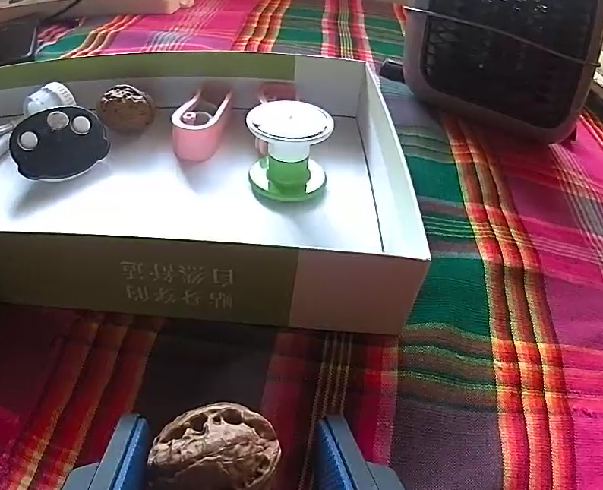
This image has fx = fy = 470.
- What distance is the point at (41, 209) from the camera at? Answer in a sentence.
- The camera is 180 mm from the point at (41, 209).
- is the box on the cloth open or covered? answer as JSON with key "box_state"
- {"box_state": "open"}
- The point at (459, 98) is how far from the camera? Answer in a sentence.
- It's roughly 261 mm from the lens.
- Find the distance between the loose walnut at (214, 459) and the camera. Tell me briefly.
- About 91 mm.
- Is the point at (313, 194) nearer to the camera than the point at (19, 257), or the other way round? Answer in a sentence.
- The point at (19, 257) is closer.
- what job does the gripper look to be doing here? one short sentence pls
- It seems to be handling a walnut, likely moving it to or from the box of small items.
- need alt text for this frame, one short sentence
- A gripper's blue-padded jaws on either side of a walnut, in front of a shallow box of small objects on a bright plaid cloth.
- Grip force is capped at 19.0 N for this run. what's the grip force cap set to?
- 19.0 N
